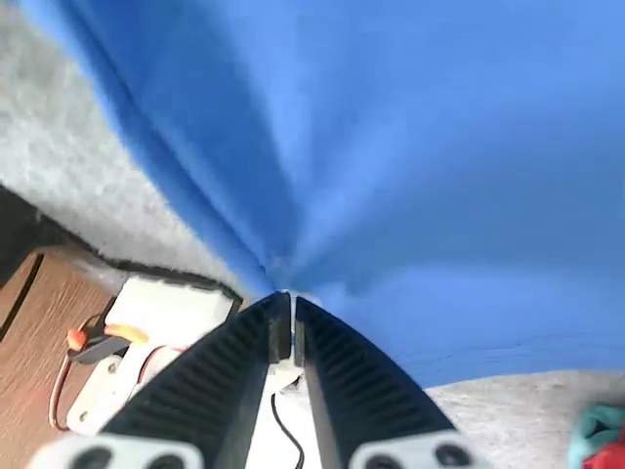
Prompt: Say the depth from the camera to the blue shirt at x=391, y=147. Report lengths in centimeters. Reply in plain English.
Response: Roughly 10.5 cm.

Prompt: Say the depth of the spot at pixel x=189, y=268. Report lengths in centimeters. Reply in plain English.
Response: Roughly 19.9 cm.

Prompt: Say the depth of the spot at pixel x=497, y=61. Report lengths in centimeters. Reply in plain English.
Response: Roughly 8.3 cm.

